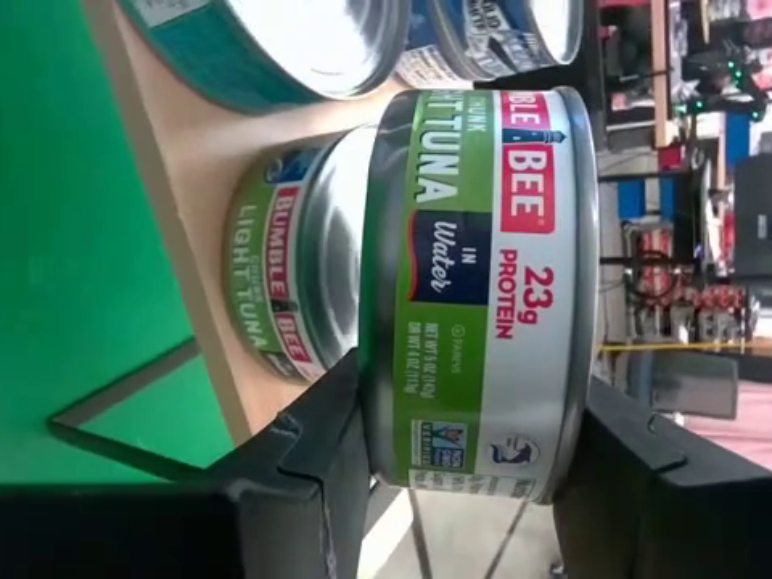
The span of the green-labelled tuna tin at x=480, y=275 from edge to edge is 35 millimeters.
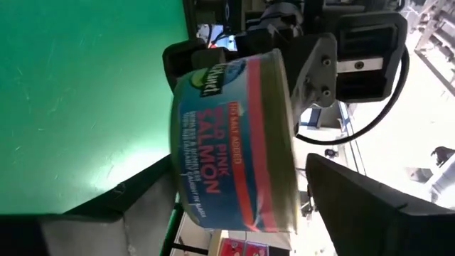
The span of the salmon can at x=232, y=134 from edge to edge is 45 millimeters.
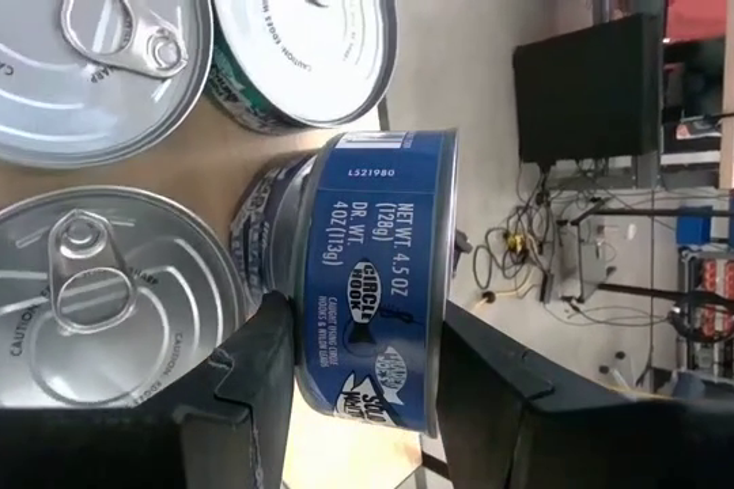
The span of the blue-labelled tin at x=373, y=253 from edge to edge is 33 millimeters.
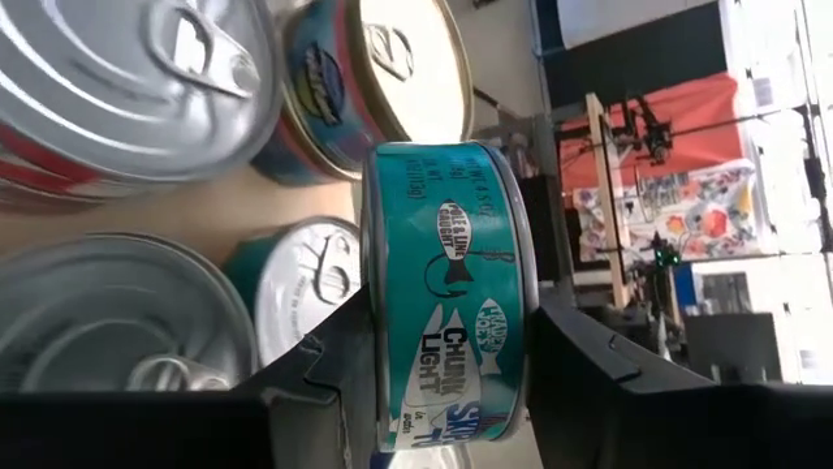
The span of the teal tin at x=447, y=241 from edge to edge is 35 millimeters.
